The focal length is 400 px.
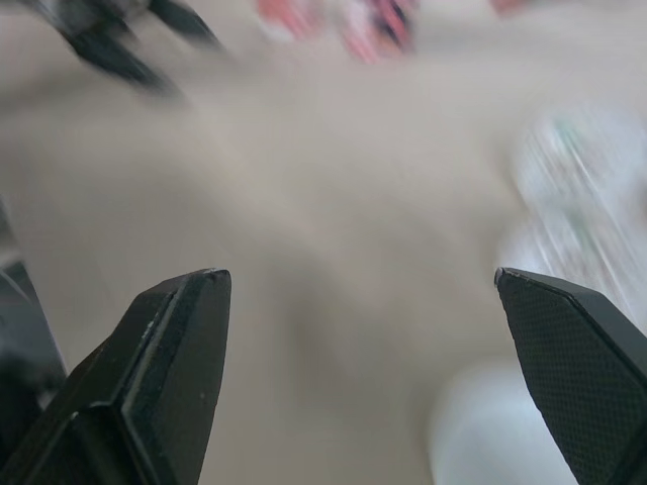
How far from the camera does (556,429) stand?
3.03 inches

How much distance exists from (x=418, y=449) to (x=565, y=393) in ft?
0.332

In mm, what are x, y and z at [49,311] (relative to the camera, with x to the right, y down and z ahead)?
(-158, 39, 225)

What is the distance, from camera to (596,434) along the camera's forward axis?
0.066m

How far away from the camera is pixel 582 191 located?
286 mm

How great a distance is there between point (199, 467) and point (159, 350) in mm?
26

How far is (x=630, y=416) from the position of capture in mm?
59

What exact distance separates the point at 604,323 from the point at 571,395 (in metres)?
0.016

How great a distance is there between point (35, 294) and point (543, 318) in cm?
26.8

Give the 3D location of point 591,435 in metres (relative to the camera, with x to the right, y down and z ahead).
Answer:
(0.046, 0.033, 0.067)

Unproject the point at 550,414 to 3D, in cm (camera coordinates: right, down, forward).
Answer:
(4.5, 3.4, 7.9)

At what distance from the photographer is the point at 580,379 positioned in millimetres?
69

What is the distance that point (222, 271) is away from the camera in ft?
0.316

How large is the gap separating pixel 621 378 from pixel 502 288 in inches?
1.56

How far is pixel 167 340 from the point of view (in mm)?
63

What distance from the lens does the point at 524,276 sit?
0.293 ft

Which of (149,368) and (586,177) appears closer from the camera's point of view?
(149,368)

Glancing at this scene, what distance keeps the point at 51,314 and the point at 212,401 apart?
0.195 meters

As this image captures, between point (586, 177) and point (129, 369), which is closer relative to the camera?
point (129, 369)

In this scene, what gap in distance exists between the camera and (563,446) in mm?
75
